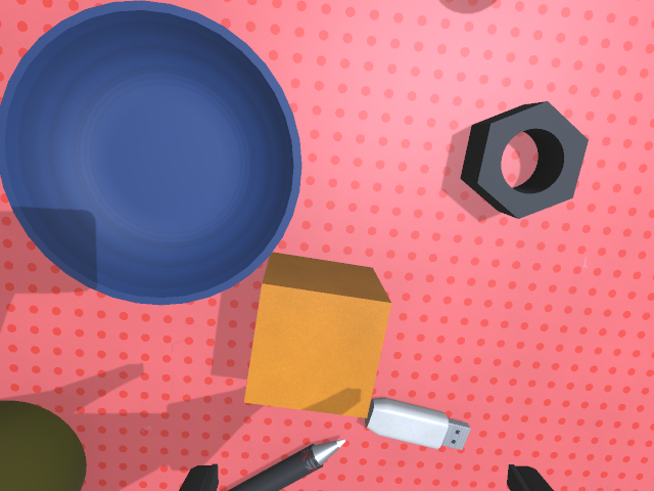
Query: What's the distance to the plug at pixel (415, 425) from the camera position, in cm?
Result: 21.2
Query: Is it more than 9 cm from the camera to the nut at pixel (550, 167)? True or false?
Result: True
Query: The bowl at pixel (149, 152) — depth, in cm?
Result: 18.5
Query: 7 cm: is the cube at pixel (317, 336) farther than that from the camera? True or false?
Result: True
